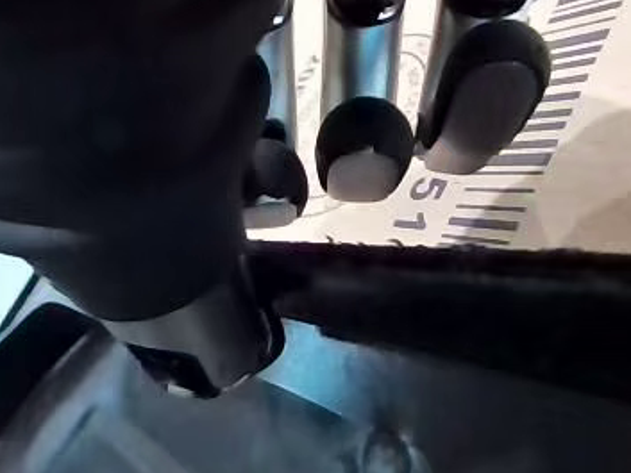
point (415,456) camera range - 0.093 meters
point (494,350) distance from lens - 0.071 meters
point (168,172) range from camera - 0.062 meters
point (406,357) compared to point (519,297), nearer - Point (519,297)
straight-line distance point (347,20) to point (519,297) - 0.074 meters
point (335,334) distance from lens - 0.100 meters
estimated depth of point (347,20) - 0.111 meters
